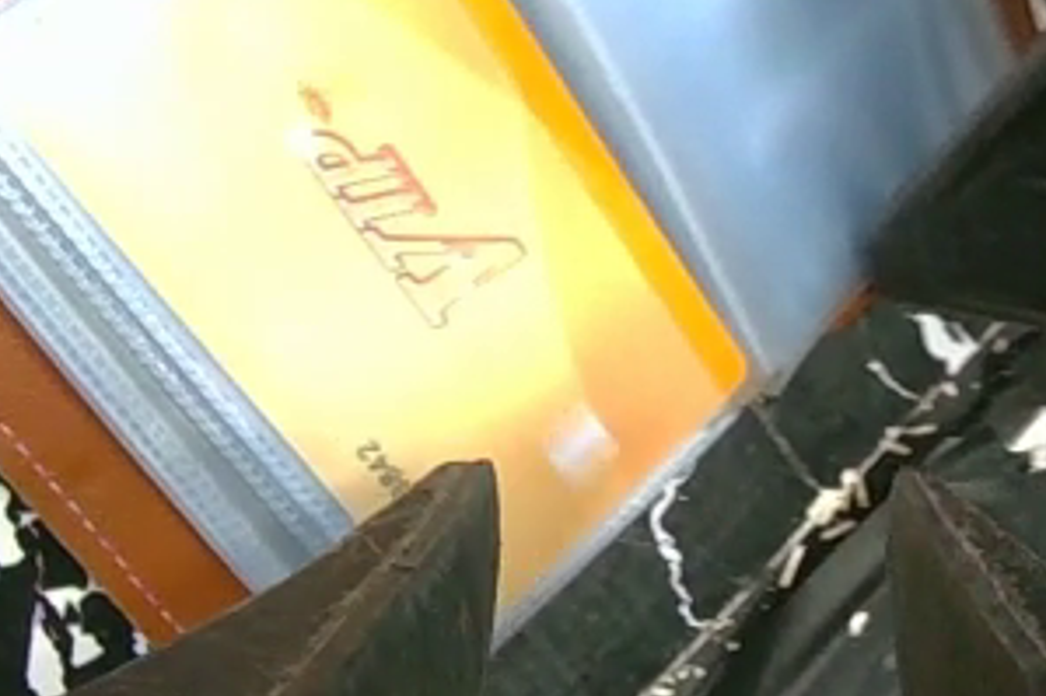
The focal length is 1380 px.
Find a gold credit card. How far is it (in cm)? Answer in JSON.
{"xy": [337, 159], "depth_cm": 16.2}
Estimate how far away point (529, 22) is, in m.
0.17
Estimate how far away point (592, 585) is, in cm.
20.1
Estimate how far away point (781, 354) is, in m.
0.20
